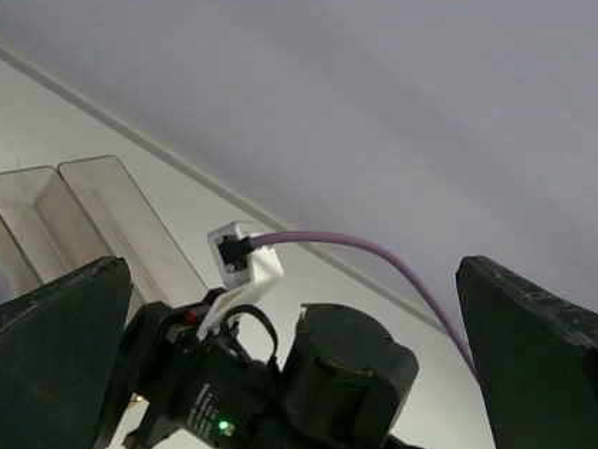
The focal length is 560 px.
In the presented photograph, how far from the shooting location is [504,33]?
2.146 feet

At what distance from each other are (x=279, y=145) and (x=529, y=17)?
357mm

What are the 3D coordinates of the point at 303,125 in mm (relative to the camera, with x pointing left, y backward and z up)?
(-6, -754, 135)

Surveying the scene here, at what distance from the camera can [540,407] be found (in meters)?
0.098

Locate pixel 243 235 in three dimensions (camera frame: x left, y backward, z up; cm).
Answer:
(3.5, -35.5, -0.6)

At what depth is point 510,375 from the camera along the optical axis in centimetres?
11.3

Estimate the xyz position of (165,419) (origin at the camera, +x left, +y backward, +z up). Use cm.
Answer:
(8.1, -34.2, -11.8)

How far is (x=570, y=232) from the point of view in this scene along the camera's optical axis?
0.857 m

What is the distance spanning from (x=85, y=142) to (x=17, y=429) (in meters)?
0.630

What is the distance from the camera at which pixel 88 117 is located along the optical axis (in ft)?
2.311

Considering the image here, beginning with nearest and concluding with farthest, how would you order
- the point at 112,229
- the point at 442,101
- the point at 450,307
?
the point at 112,229 < the point at 442,101 < the point at 450,307

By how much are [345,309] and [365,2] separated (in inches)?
17.38

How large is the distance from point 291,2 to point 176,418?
489 millimetres

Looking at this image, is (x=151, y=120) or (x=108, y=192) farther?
(x=151, y=120)

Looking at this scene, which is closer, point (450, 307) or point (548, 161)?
point (548, 161)

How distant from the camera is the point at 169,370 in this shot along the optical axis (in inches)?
12.97

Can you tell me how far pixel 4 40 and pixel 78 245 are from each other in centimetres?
32.5

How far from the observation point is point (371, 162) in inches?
31.10

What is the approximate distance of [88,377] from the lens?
0.414 feet

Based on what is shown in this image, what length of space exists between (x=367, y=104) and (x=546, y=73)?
22.9 centimetres

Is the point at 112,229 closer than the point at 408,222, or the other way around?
the point at 112,229

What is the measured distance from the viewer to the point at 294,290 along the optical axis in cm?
77.3

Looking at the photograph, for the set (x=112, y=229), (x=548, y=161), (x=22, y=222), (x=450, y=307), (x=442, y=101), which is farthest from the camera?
(x=450, y=307)
